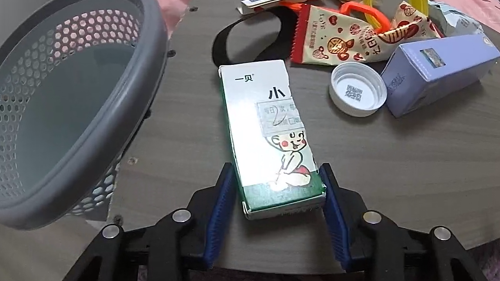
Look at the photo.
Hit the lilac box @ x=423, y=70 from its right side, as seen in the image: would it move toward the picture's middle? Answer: Yes
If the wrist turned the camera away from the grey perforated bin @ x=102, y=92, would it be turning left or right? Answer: Right
